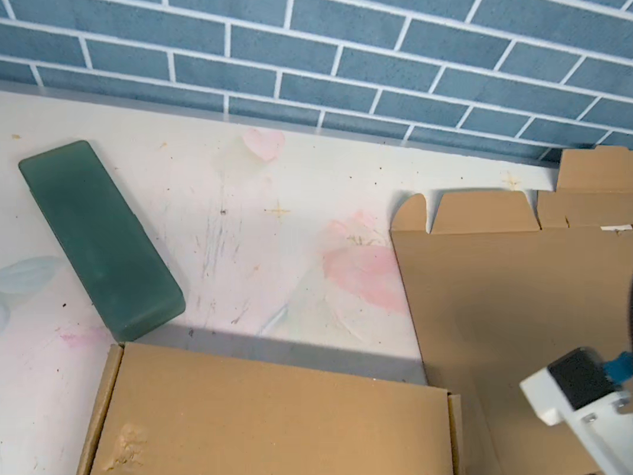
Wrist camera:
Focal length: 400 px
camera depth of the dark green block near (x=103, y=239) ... 36.5 centimetres
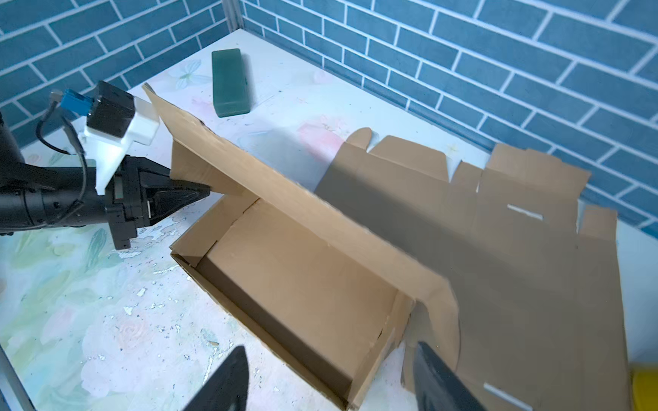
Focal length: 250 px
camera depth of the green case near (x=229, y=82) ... 56.0 centimetres
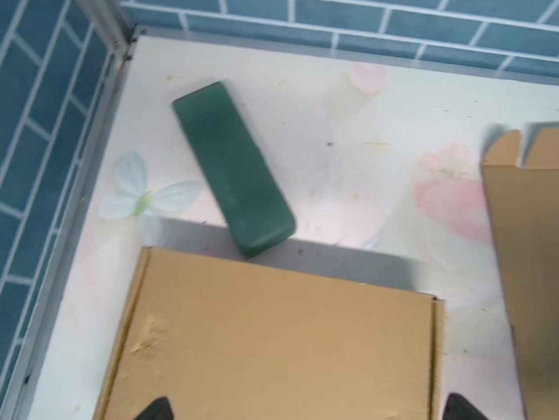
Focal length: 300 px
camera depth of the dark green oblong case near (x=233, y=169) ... 34.9 centimetres
